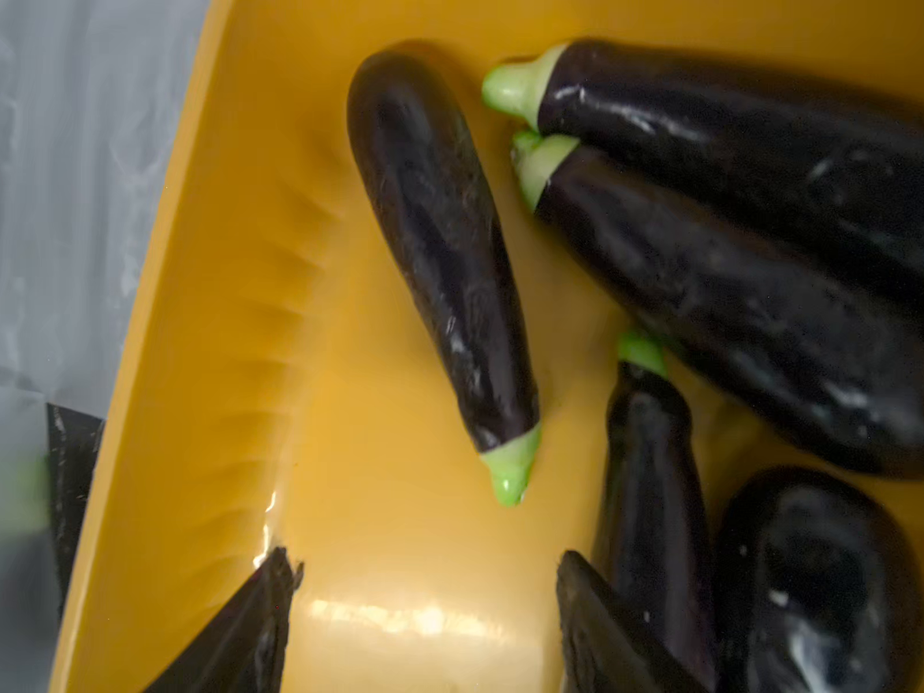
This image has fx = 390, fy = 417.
Where is the dark purple eggplant near (428, 191) relative to my fingertips, in my own frame (mm)?
left by 0, up by 76, forward by 62
How far ahead along the tool axis is the smooth yellow plastic tray near (286, 429) from the TCP (mm)? Leave out the unit.
78
Figure out whether the smooth yellow plastic tray near (286, 429) lies left or right of the hand.
left
